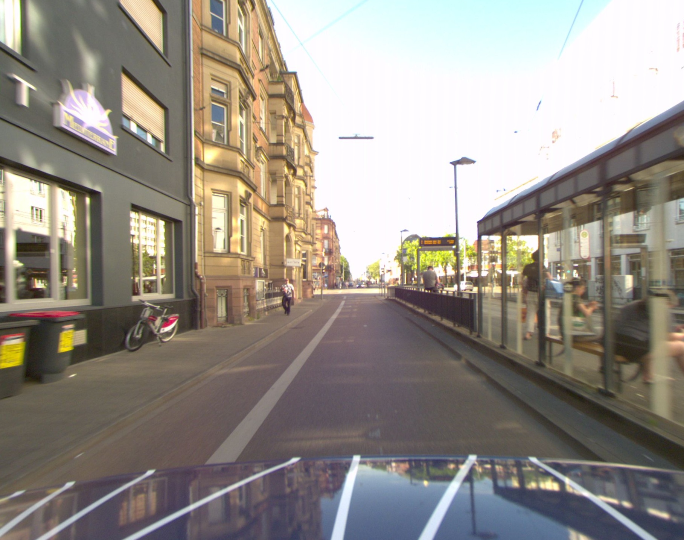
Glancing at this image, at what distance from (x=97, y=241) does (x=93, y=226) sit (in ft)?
1.01

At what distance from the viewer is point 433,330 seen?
9.94 m

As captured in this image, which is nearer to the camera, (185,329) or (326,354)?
(326,354)

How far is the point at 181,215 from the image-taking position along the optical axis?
1066cm

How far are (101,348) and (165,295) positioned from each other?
355 cm

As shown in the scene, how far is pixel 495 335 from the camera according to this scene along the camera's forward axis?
7663 millimetres

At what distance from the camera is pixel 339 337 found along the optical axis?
1051 cm

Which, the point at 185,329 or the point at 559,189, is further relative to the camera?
the point at 185,329

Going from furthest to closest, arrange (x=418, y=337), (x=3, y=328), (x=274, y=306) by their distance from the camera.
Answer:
(x=274, y=306)
(x=418, y=337)
(x=3, y=328)

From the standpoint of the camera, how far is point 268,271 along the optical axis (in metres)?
21.4

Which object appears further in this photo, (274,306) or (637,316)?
(274,306)

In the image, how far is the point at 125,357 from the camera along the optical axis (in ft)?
24.5

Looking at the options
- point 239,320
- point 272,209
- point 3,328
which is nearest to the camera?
point 3,328

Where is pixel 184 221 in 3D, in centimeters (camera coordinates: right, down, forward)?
(-478, -146, 1079)

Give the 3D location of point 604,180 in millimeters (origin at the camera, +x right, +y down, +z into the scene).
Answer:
(2631, -888, 3345)

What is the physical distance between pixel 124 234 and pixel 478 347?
8039 mm

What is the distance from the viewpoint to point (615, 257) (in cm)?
334

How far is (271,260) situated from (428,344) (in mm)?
14962

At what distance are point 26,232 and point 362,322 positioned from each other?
37.1 ft

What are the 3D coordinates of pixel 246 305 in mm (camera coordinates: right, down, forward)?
(-3781, 1466, 13846)

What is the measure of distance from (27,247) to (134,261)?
5200 mm

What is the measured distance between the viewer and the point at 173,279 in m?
10.5

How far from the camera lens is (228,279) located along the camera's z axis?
12.4 m
